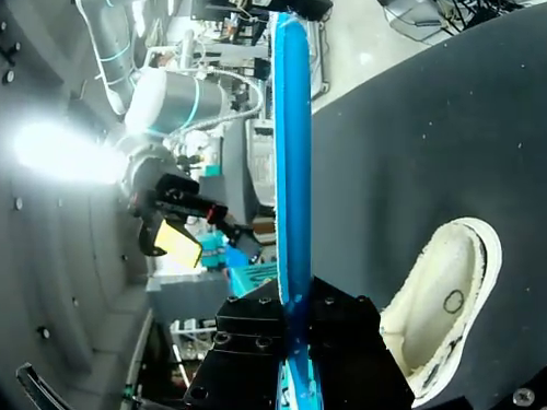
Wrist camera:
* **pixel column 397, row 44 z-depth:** 36.5 in.
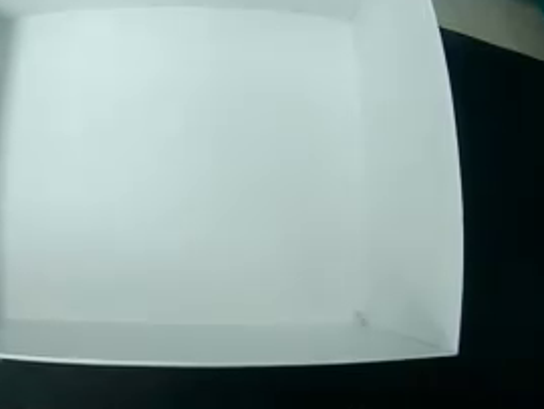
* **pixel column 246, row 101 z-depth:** 14.3 in.
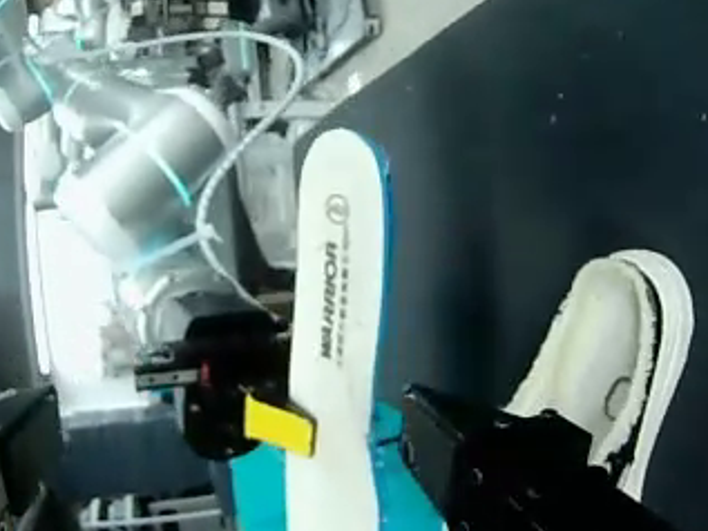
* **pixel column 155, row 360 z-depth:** 10.2 in.
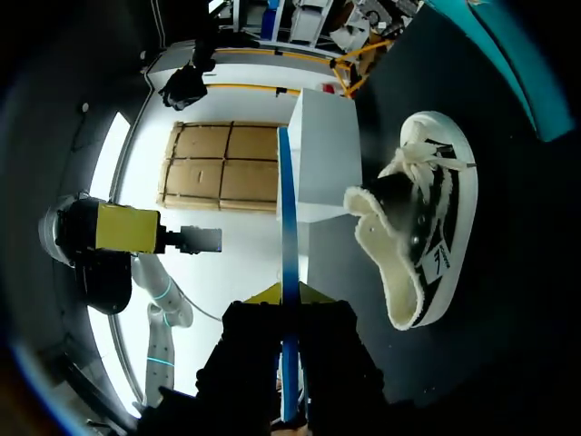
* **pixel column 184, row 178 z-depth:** 55.7 in.
